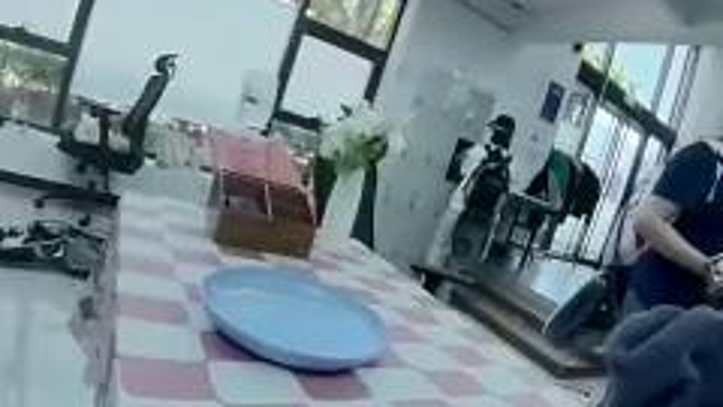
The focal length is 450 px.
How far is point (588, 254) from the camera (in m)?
5.641
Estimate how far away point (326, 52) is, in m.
3.981
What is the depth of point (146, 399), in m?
0.348
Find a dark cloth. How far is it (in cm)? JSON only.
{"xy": [718, 194], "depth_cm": 123.2}
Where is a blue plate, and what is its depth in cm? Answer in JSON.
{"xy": [275, 312], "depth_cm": 59.5}
